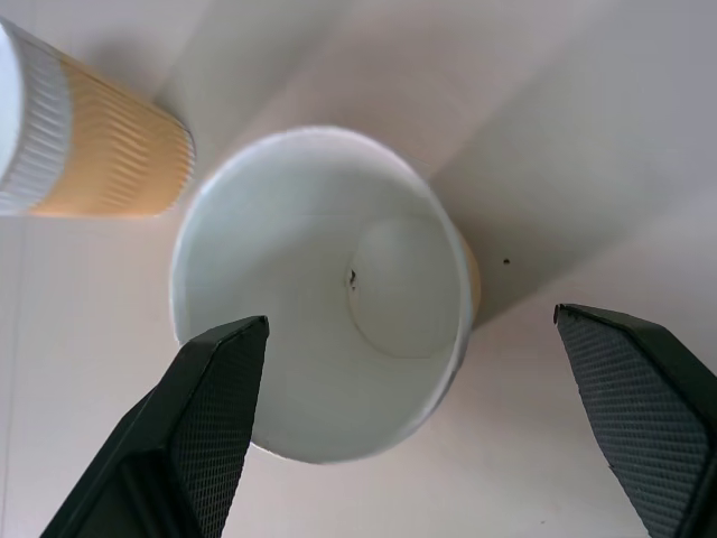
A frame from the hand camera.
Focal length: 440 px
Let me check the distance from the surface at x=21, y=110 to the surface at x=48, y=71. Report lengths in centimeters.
2.0 centimeters.

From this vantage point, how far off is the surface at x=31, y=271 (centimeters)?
27.6 centimeters.

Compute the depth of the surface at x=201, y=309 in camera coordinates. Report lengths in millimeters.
120 millimeters.

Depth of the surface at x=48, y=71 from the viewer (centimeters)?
15.5 centimeters.

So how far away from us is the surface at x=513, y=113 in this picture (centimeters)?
15.7 centimeters.

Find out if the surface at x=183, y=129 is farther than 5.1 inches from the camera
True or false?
True.

